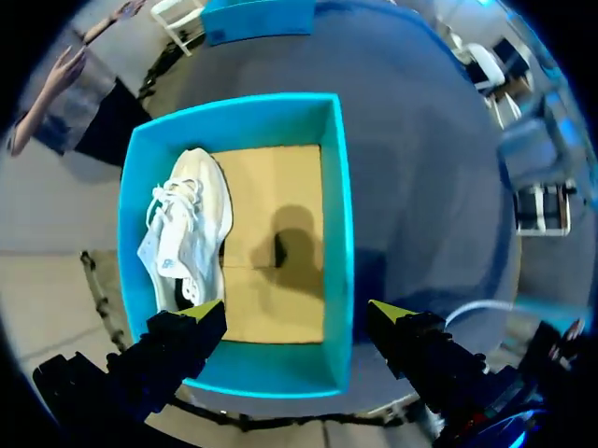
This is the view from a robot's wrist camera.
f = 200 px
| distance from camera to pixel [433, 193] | 33.3 centimeters |
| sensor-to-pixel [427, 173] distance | 33.5 centimeters |
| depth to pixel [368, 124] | 34.0 centimeters |
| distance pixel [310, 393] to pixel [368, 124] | 46.0 centimeters |
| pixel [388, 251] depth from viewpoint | 32.7 centimeters |
